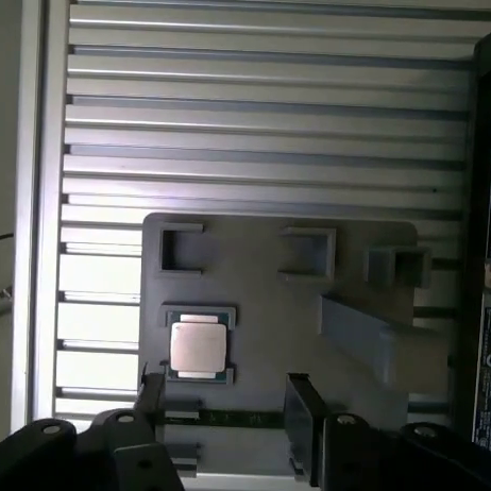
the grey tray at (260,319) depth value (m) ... 0.33
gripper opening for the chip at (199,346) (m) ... 0.04
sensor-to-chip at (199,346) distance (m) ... 0.32
